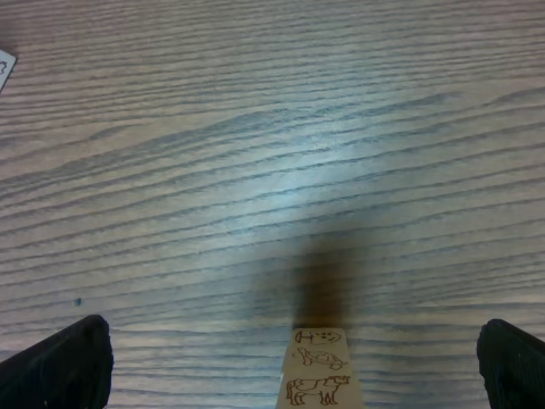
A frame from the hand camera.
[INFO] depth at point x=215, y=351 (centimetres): 21.7
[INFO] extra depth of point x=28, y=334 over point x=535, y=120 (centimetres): 3.7
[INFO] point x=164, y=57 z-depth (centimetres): 22.5
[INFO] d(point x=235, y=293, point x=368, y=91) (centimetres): 14.0
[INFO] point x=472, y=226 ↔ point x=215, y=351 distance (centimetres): 16.5
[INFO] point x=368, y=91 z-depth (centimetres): 20.9
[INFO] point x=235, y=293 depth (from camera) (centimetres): 21.6
